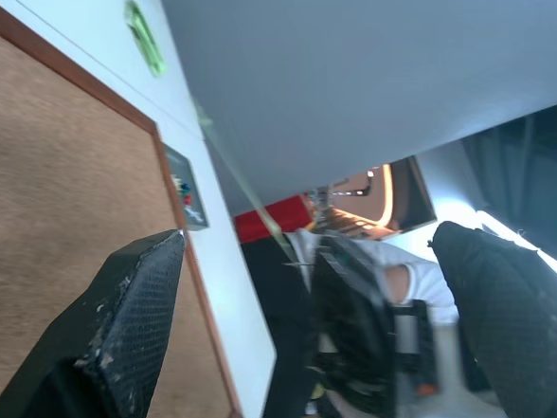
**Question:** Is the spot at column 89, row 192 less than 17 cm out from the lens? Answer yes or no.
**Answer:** No

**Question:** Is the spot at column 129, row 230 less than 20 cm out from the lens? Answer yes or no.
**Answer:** No

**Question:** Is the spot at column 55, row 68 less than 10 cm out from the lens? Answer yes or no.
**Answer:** No

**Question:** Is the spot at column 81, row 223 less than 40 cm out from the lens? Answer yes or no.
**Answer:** Yes

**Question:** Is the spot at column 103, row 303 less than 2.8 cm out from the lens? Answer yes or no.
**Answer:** No

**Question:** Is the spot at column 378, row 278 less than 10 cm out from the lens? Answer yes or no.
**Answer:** No

